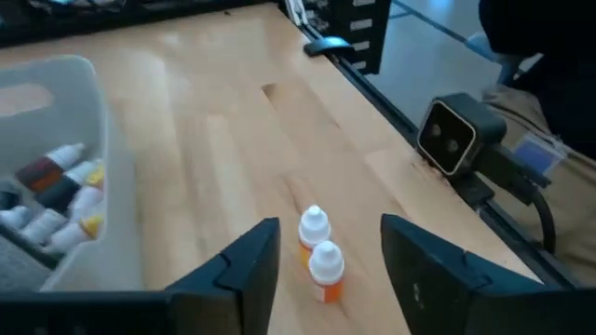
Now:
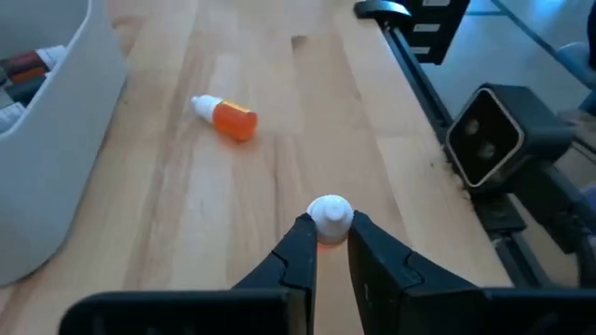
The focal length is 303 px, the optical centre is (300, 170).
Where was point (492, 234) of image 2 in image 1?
[474, 206]
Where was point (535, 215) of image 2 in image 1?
[497, 183]
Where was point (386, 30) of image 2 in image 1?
[336, 62]
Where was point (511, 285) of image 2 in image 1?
[499, 239]
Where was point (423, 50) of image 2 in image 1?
[361, 65]
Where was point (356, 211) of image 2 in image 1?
[384, 215]
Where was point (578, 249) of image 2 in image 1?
[534, 199]
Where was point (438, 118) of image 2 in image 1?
[403, 126]
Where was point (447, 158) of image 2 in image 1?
[422, 157]
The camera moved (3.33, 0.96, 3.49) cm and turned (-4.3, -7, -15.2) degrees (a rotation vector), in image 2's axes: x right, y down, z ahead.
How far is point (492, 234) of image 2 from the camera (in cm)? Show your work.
Same point in image 1: (474, 206)
Lens distortion: small
With the camera's turn undone = (474, 206) rotated by (4.3, 7, 15.2) degrees = (510, 238)
Shift in x = 510 - 492 = 18 px
Pixels from centre = 510 - 300 = 210 px
Depth = (focal length × move right - pixels from centre × move ahead) / shift = (303 × 3.33 - 210 × 3.49) / 18 = (1008.99 - 732.9) / 18 = 276.09 / 18 = 15.3 cm
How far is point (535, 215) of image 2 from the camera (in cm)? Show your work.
Same point in image 1: (497, 183)
Lens distortion: small
With the camera's turn undone = (497, 183) rotated by (4.3, 7, 15.2) degrees = (544, 221)
Shift in x = 544 - 535 = 9 px, too small to triangulate
Estimated depth ≈ 14.5 cm
